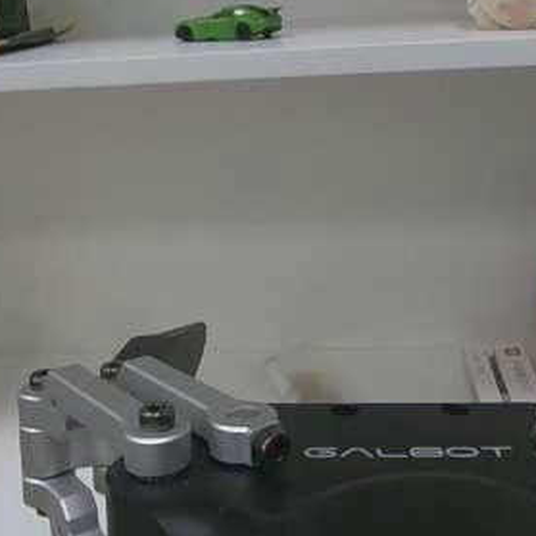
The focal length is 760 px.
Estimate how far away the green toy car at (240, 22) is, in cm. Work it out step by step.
Real size ≈ 7.9 cm
Edge pixels: (177, 26), (280, 20)
Size in the image = √((280 − 177)² + (26 − 20)²) = 103 px
Depth = focal length × real size ÷ size in the image = 760 × 7.9 ÷ 103 = 58.3 cm
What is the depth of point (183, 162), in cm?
75.9
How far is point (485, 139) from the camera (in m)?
0.729
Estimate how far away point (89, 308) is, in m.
0.810
